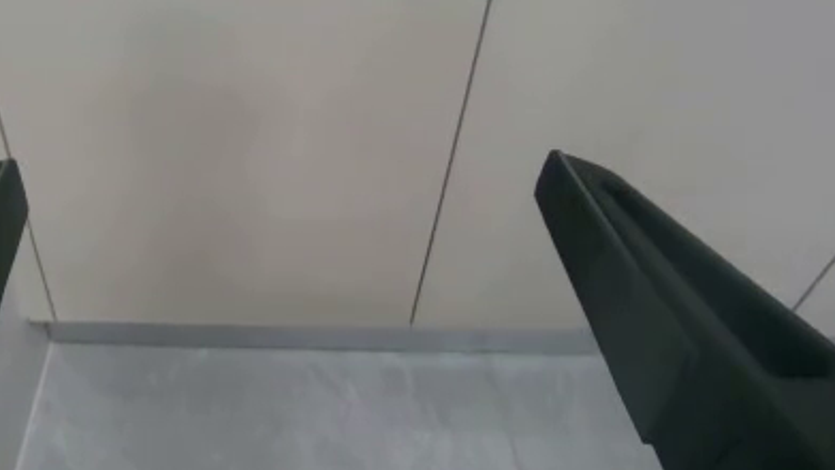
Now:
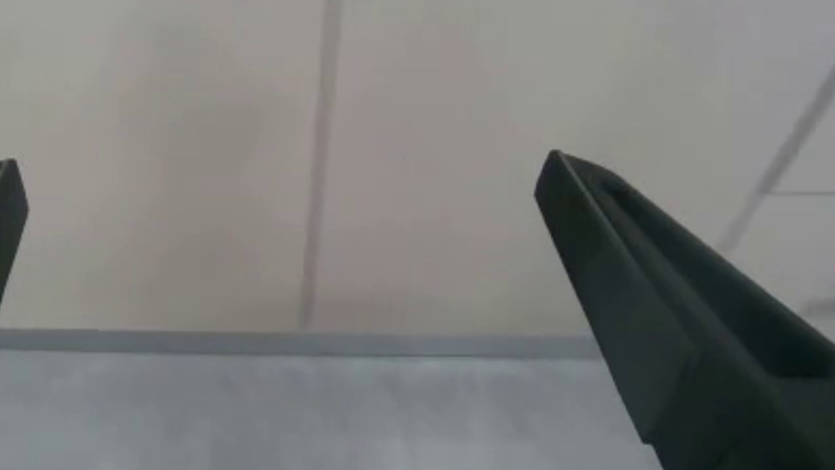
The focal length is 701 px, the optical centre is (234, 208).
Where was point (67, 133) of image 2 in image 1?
[206, 128]
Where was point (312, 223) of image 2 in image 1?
[437, 218]
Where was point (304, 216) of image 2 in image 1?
[430, 211]
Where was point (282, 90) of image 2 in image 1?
[429, 85]
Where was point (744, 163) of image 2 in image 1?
out of view
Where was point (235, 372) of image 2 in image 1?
[328, 369]
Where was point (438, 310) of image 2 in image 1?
[547, 306]
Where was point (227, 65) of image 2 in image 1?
[378, 59]
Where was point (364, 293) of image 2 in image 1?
[476, 289]
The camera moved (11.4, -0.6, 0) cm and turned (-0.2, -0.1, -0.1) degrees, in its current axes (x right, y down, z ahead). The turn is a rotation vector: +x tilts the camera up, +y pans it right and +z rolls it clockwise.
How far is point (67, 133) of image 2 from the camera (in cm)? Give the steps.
In image 1: (206, 128)
Lens distortion: small
Without the rotation = (206, 128) rotated by (0.2, 0.1, 0.1) degrees = (207, 125)
Shift in x = 207 − 67 = 140 px
Pixels from centre = 207 − 234 = -27 px
Depth = (focal length × move right − pixels from centre × move ahead) / shift = (701 × 11.4 − (-27) × 0) / 140 = (7991.4 − 0) / 140 = 7991.4 / 140 = 57.1 cm
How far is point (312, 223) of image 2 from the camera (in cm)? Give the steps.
In image 1: (437, 218)
Lens distortion: small
Without the rotation = (437, 218) rotated by (0.2, 0.1, 0.1) degrees = (438, 216)
Shift in x = 438 − 312 = 126 px
Pixels from centre = 438 − 234 = 204 px
Depth = (focal length × move right − pixels from centre × move ahead) / shift = (701 × 11.4 − 204 × 0) / 126 = (7991.4 − 0) / 126 = 7991.4 / 126 = 63.4 cm
